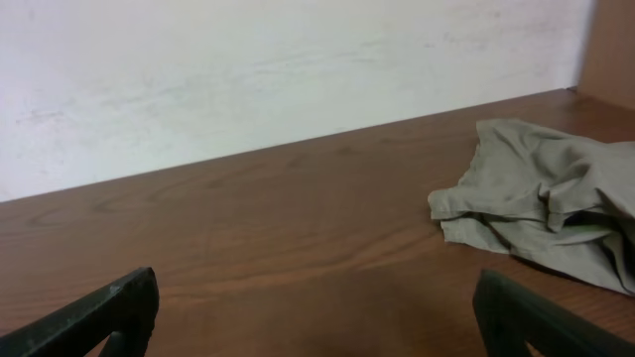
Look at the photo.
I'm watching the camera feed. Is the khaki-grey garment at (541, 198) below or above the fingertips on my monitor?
above
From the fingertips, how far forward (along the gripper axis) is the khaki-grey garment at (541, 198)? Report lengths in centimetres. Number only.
16.7
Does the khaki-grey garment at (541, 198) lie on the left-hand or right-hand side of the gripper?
right
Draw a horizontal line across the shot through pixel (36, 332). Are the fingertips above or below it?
above
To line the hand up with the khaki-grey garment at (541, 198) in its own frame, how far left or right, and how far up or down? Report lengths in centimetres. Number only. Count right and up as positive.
(19.0, -5.7)
